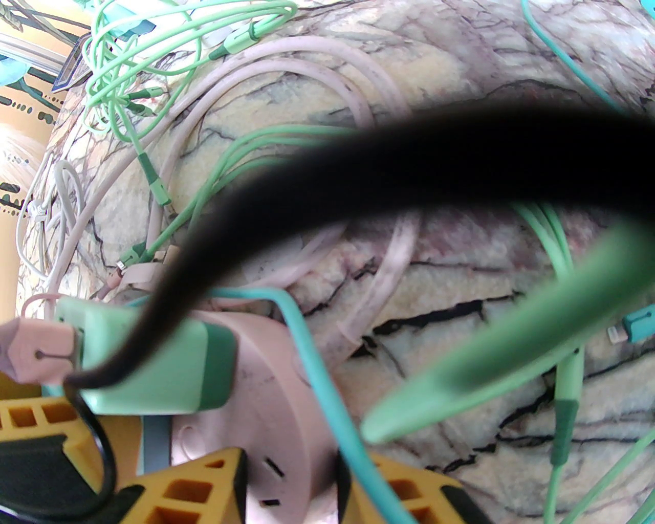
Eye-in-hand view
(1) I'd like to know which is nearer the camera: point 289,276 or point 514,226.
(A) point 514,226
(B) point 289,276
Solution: A
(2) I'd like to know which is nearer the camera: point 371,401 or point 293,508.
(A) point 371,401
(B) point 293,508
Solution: B
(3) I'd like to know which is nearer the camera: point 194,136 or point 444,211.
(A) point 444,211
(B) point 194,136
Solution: A
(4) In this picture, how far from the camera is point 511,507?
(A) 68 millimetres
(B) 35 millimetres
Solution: A
